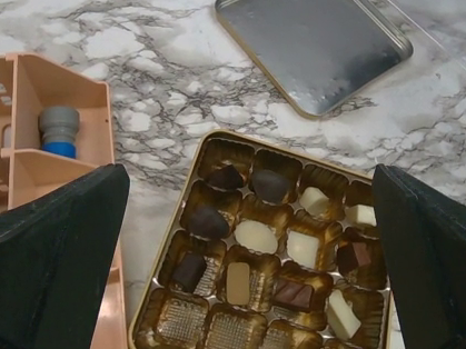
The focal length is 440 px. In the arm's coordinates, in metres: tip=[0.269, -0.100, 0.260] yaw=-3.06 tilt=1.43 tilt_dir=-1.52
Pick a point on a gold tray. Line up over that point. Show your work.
Gold tray: at (191, 335)
Going straight down, the gripper lands at: (198, 291)
Gap right in the picture ≈ -0.001 m
Gap up in the picture ≈ -0.029 m
Picture right, in the arm's axes = (cos(yaw), sin(yaw)) = (cos(-3.06), sin(-3.06)) = (-0.997, -0.082)
Picture up, in the arm's axes = (-sin(yaw), cos(yaw)) = (0.082, -0.997)
Move = gap right × picture right + gap up × picture up = -0.001 × (-0.997, -0.082) + (-0.029) × (0.082, -0.997) = (-0.001, 0.029) m
Goal = tip + move = (0.269, -0.100) + (-0.001, 0.029) = (0.268, -0.071) m
Length of the move = √((-0.001)² + 0.029²) = 0.029 m
Lined up before the move (within 0.02 m)? 0.029 ≥ 0.02, so no
